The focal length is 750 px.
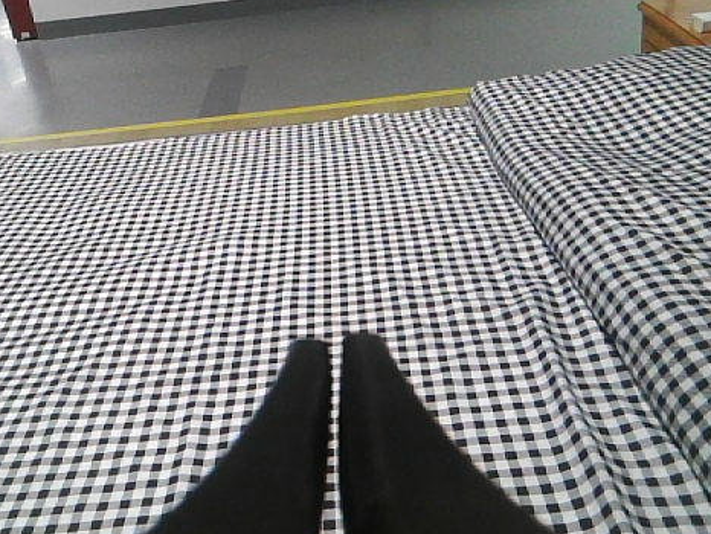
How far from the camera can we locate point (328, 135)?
55.61 inches

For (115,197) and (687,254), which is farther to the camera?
(115,197)

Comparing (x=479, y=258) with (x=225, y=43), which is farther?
(x=225, y=43)

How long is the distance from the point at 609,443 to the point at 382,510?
68.0 centimetres

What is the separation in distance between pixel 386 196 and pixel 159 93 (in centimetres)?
247.9

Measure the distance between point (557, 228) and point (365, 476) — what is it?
90.8cm

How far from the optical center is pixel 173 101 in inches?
127.79

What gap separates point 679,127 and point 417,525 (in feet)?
3.720

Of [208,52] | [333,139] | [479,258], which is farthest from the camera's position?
[208,52]

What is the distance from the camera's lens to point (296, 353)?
0.116 metres

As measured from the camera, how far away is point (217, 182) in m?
1.291

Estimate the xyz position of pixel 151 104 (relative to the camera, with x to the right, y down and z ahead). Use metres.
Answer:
(-0.891, -0.709, 3.242)

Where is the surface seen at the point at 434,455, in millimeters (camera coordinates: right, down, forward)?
(9, 20, 85)

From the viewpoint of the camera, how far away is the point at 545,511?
64.6 cm

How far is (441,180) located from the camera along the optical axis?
1.188 metres

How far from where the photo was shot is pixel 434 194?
1149mm

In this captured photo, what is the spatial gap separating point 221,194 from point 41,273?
306 millimetres

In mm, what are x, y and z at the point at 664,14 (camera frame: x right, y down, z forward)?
(749, -614, 1822)

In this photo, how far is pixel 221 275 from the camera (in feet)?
3.364

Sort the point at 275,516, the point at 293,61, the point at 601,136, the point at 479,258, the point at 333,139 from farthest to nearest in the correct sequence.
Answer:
the point at 293,61 → the point at 333,139 → the point at 601,136 → the point at 479,258 → the point at 275,516

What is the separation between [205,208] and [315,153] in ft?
0.804

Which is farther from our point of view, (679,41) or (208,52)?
(208,52)

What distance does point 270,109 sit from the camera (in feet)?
9.906
